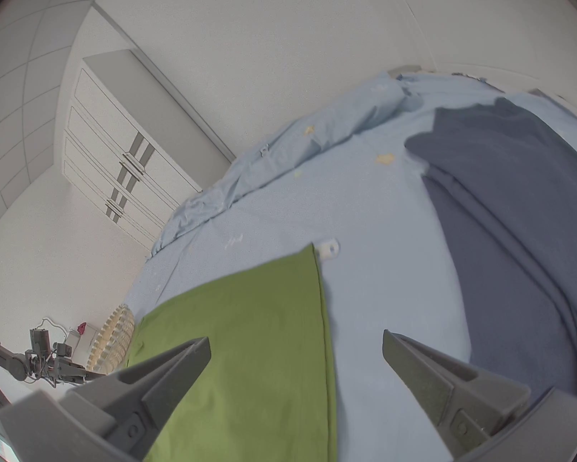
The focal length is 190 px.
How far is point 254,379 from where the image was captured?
137mm

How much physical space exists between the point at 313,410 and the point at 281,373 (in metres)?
0.04

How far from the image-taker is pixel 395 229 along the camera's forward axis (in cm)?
18.1

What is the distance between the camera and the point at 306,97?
1195 mm

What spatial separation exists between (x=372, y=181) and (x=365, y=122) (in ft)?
0.81

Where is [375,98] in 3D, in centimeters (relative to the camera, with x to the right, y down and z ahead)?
(21.1, -32.8, 37.9)

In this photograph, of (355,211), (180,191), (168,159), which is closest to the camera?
(355,211)

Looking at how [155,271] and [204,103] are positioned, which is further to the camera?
[204,103]

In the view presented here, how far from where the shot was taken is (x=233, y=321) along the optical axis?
0.696 feet

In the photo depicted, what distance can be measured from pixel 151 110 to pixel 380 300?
5.651 ft

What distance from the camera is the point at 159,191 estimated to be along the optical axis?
1.36 m

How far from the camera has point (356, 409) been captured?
3.61 inches

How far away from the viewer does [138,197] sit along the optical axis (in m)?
1.44

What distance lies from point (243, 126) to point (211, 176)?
0.49 m

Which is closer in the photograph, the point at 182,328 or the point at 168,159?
the point at 182,328

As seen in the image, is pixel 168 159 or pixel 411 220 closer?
pixel 411 220

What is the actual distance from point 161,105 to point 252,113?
74.3cm

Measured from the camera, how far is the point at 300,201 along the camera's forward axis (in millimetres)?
345

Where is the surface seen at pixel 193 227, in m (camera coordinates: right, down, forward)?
(-0.403, -0.020, 0.735)

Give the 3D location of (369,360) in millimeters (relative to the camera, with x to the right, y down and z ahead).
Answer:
(61, 97, 113)

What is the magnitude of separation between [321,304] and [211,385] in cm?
14.4

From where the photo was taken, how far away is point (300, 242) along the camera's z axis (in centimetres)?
25.9

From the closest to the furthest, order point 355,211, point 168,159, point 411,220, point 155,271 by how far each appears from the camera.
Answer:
1. point 411,220
2. point 355,211
3. point 155,271
4. point 168,159
